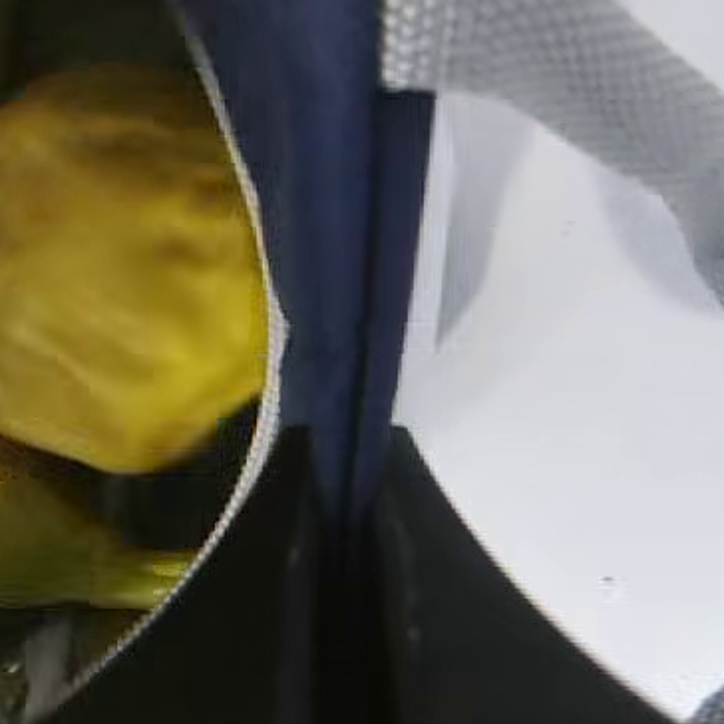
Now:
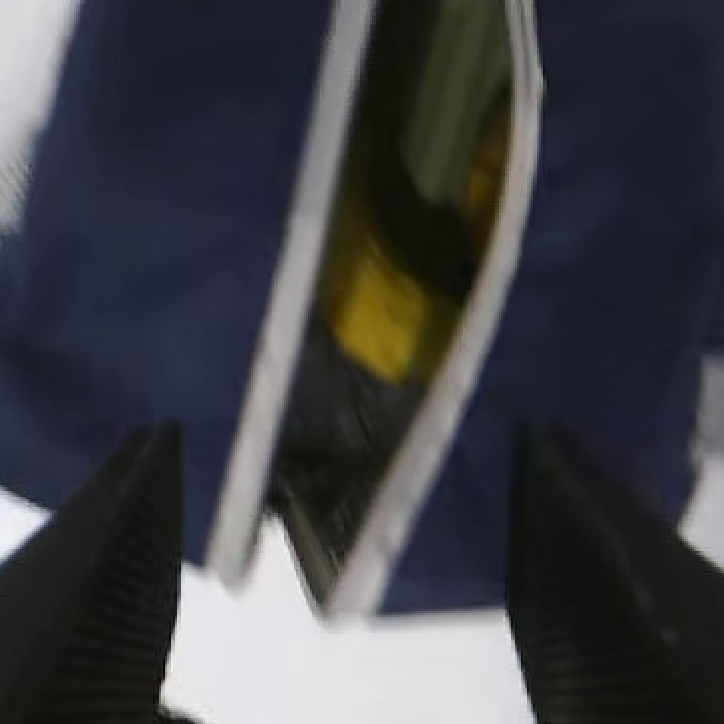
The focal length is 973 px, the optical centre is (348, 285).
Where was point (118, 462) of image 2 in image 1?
on the gripper
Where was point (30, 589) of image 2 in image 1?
on the gripper
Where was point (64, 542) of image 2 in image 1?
on the gripper
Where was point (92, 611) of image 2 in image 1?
on the gripper
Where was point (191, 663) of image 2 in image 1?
out of view
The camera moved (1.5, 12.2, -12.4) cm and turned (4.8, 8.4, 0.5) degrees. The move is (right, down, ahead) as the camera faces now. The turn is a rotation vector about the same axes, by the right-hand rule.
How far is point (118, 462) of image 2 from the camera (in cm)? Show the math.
Same point in image 1: it moves with the camera, so can't triangulate
Depth by eye ~ 10.7 cm
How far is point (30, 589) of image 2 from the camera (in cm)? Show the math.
Same point in image 1: it moves with the camera, so can't triangulate
Depth by eye ~ 8.2 cm
